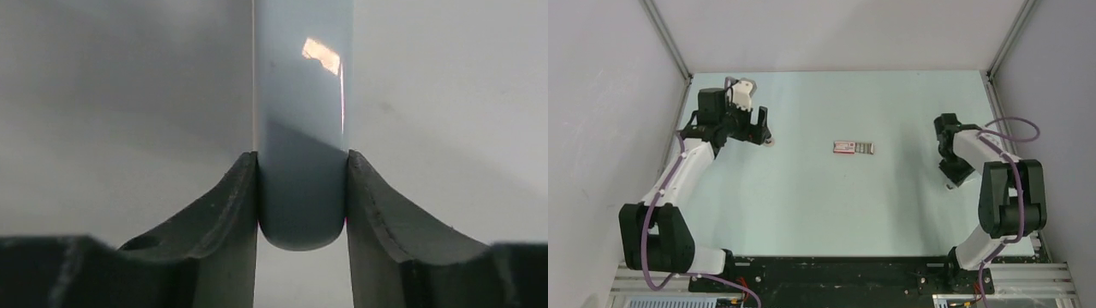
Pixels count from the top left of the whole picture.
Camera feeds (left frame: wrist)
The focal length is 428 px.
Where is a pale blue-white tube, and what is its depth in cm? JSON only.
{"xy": [302, 69], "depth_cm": 12.8}
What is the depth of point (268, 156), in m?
0.131
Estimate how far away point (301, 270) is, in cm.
20.1
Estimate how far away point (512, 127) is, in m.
0.196
